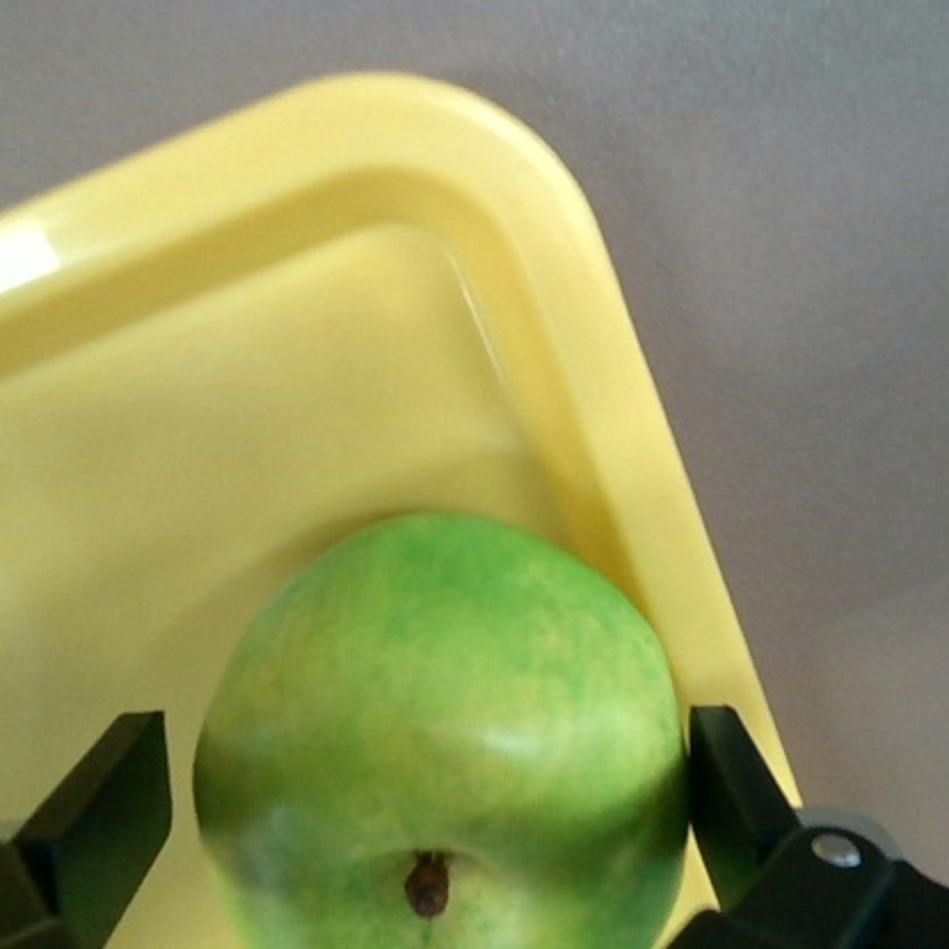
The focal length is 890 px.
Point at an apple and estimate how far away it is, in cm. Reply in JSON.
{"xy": [440, 764], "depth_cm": 11.9}
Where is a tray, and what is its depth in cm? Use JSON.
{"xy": [58, 440], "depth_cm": 17.2}
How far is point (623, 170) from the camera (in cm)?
17.1
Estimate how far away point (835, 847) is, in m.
0.104
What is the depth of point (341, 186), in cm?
14.3
